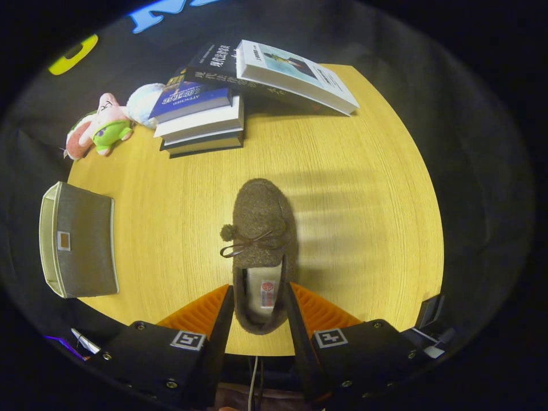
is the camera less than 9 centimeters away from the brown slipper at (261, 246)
No.
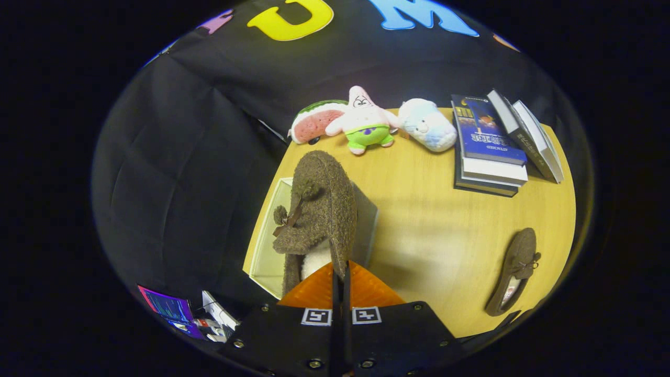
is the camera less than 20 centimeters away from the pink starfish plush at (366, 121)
No.
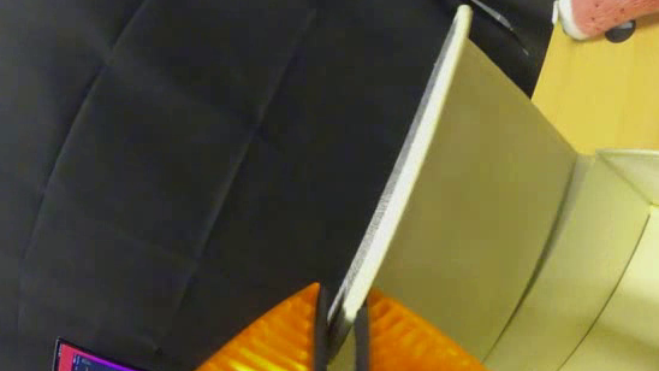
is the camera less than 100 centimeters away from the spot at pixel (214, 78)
Yes.
